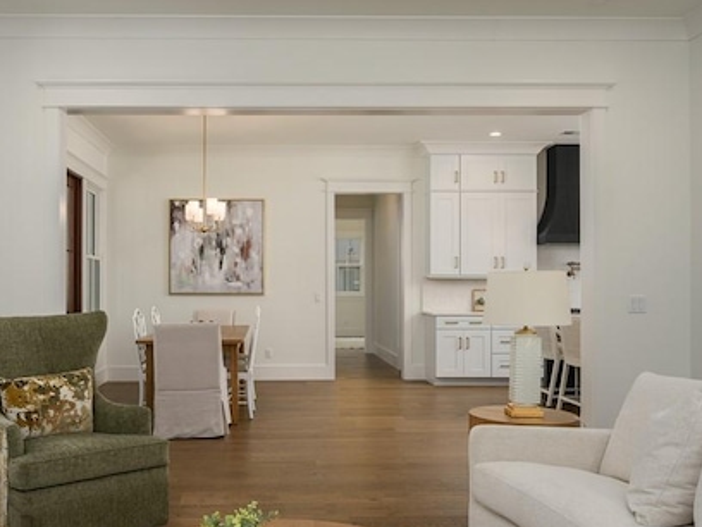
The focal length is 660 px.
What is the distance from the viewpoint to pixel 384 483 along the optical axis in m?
3.91

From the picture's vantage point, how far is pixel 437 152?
7.68 m

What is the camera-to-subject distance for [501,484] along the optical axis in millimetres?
2513

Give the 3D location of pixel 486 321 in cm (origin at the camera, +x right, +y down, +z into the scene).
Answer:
(64, 28, 326)

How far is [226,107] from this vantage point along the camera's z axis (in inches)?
167

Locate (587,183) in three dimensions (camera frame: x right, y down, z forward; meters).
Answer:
(1.55, -0.53, 4.56)

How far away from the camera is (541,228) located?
803cm

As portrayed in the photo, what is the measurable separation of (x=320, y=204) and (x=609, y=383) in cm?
422

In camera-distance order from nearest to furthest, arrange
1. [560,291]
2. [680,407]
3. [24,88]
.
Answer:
[680,407]
[560,291]
[24,88]

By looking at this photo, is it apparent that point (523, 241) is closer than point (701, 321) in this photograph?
No

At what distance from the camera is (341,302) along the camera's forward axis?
13.3 metres

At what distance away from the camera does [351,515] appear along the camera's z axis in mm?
3328

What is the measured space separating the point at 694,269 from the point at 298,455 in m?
2.85

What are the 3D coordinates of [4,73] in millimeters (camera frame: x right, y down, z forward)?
(-2224, -1223, 4003)

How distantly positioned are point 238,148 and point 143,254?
5.49ft

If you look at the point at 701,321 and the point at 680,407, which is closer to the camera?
the point at 680,407

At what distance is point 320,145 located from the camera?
7710mm

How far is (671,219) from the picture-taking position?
4.54m

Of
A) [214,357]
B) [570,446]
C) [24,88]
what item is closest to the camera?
[570,446]

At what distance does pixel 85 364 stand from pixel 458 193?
5313 mm

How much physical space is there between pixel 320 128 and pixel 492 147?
2.15 metres

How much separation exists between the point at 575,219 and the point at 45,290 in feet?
19.6

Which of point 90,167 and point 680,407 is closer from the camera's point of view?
point 680,407
